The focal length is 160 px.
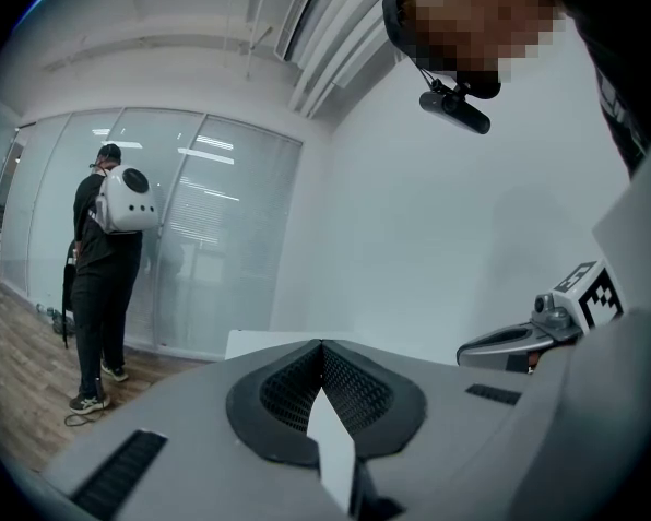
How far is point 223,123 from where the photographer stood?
1.171 m

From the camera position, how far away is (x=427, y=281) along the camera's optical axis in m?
0.555

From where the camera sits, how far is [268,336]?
2.022 ft

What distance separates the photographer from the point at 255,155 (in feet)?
4.405

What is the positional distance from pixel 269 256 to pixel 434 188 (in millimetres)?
1329

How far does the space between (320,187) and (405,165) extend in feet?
3.490

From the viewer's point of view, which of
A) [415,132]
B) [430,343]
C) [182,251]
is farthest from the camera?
[182,251]

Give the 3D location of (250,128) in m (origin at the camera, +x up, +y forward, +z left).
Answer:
(1.320, 1.294, 0.734)

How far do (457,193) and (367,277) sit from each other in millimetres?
555

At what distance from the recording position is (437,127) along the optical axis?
53.9cm

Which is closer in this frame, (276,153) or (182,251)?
(182,251)

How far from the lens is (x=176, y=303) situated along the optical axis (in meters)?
1.113

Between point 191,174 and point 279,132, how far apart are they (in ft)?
3.099

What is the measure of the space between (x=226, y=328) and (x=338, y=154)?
76.61 inches

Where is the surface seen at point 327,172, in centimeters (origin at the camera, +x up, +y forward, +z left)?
(92.4, 160.3, -2.1)

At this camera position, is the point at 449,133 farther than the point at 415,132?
No

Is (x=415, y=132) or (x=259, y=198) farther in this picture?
(x=259, y=198)

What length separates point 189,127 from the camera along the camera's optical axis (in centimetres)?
102.6

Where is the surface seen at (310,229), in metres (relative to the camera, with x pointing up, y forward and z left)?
(0.301, 1.600, 0.144)

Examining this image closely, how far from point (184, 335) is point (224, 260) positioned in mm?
810

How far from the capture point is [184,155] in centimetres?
105.0

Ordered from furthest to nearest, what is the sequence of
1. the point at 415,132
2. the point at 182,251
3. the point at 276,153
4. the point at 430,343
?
the point at 276,153, the point at 182,251, the point at 415,132, the point at 430,343

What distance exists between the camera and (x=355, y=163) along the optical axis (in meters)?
1.133
